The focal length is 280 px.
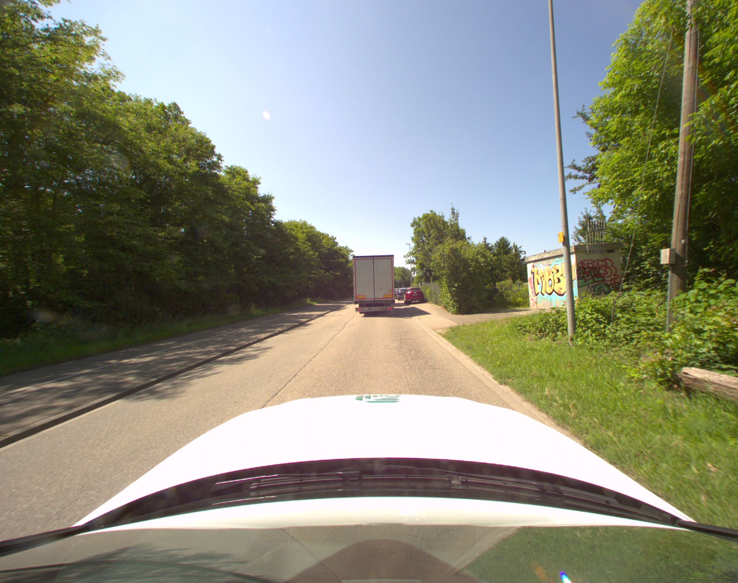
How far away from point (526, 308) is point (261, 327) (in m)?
13.9

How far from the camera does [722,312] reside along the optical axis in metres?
3.54

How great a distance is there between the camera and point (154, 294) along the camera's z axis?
15.7 meters

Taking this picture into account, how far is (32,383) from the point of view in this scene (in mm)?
5839

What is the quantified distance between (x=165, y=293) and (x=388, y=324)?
13.2 meters

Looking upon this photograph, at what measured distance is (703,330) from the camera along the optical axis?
3427mm

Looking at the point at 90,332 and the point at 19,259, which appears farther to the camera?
the point at 19,259

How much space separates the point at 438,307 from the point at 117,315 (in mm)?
18235

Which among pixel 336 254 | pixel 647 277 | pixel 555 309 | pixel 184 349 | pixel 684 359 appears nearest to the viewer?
pixel 684 359

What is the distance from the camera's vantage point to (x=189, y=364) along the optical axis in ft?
22.5

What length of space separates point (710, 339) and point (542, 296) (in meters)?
10.2

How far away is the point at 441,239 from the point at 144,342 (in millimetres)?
15877

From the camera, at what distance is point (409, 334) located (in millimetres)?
9754

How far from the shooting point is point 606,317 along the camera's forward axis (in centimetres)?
560

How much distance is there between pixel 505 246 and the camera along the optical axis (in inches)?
2802

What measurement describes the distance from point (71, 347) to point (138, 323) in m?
5.02

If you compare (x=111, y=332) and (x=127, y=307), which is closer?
(x=111, y=332)

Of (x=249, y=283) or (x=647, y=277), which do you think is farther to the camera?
(x=249, y=283)

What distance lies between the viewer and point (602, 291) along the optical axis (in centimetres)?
1067

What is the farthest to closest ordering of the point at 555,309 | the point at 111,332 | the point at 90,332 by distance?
the point at 111,332
the point at 90,332
the point at 555,309

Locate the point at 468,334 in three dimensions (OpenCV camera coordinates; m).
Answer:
(2.82, 1.33, 8.25)

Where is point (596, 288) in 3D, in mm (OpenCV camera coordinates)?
(8616, -41, 10686)

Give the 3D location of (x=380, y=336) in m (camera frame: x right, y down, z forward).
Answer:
(0.22, 1.55, 9.39)
